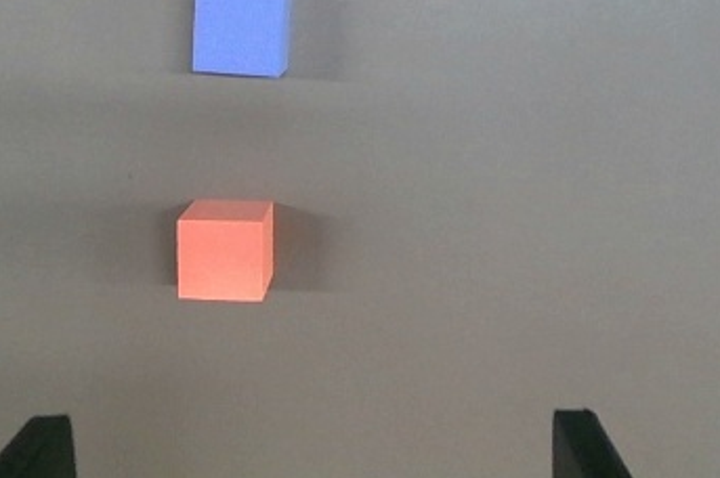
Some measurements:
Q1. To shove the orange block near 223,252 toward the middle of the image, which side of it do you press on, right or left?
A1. left

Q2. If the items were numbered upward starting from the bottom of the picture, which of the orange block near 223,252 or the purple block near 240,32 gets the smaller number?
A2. the orange block

